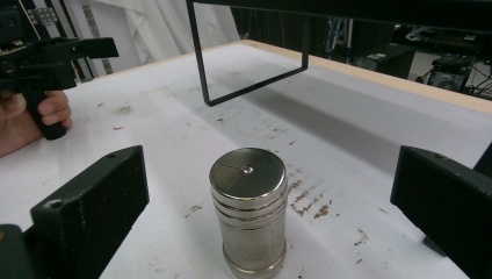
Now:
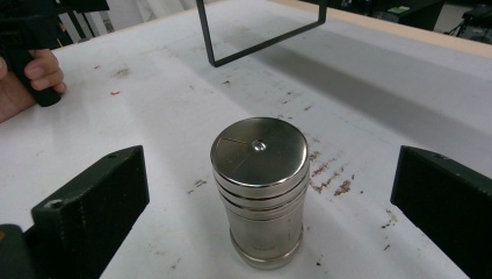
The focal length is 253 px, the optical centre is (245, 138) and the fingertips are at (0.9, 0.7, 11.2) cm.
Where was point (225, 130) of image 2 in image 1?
[220, 158]
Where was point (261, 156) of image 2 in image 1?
[249, 177]
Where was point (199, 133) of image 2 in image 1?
[195, 164]
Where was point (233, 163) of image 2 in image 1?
[227, 182]
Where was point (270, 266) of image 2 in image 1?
[258, 278]
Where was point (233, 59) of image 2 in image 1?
[226, 100]
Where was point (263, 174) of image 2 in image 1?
[250, 190]
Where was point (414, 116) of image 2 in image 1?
[383, 150]
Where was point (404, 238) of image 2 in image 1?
[373, 253]
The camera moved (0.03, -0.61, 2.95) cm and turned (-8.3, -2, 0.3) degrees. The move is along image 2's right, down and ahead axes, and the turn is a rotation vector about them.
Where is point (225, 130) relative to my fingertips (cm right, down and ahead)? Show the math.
Same point in image 1: (220, 158)
Lens distortion: small
Corrected for the turn = (220, 158) rotated by (8.3, 2, -0.3) degrees = (229, 121)
Shift in y = 121 - 130 = -9 px, too small to triangulate
Depth ≈ 11.4 cm
Right of the camera = (x - centre x) × depth / focal length = (225 - 245) × 11.4 / 253 = -0.9 cm
Down from the camera = (y - centre y) × depth / focal length = (130 - 138) × 11.4 / 253 = -0.4 cm
Offset = (right, down, depth) - fingertips = (-0.9, -0.4, 11.4) - (0.9, 0.7, 11.2) = (-1.8, -1.1, 0.2) cm
If I closed now, would that point be between the fingertips? yes
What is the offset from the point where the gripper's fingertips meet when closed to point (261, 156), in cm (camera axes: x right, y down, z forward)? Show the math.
Same point in image 1: (249, 177)
Lens distortion: small
Corrected for the turn = (249, 177) rotated by (8.3, 2, -0.3) degrees = (258, 140)
Shift in y = 140 - 156 = -16 px
Pixels from centre = 140 - 138 = 2 px
Depth = (focal length × move down - pixels from centre × move ahead) / shift = (253 × (-0.61) - 2 × 2.95) / (-16) = (-154.33 - 5.9) / (-16) = -160.23 / (-16) = 10.0 cm
Right of the camera = (x - centre x) × depth / focal length = (261 - 245) × 10.0 / 253 = 0.6 cm
Down from the camera = (y - centre y) × depth / focal length = (156 - 138) × 10.0 / 253 = 0.7 cm
Offset = (right, down, depth) - fingertips = (0.6, 0.7, 10.0) - (0.9, 0.7, 11.2) = (-0.3, 0.0, -1.2) cm
If I closed now, would that point be between the fingertips? yes
